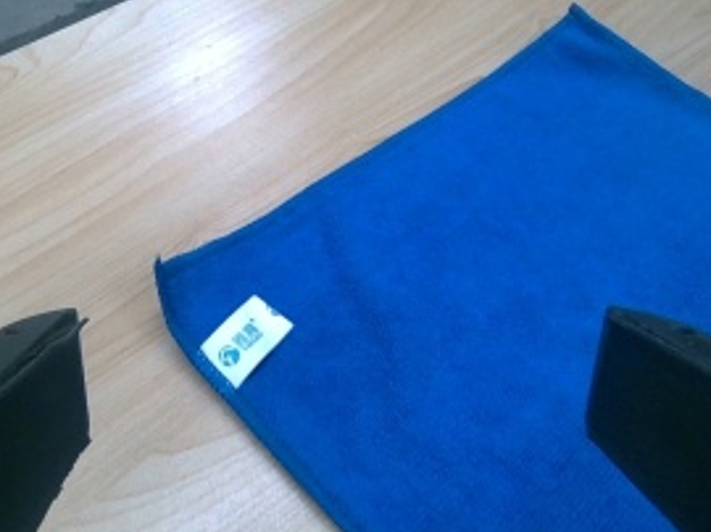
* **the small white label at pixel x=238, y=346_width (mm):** 21
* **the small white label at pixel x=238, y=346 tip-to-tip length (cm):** 3.2
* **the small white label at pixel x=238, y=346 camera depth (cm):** 21.9
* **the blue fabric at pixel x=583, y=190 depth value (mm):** 268
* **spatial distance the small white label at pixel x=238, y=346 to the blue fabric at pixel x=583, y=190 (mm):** 180
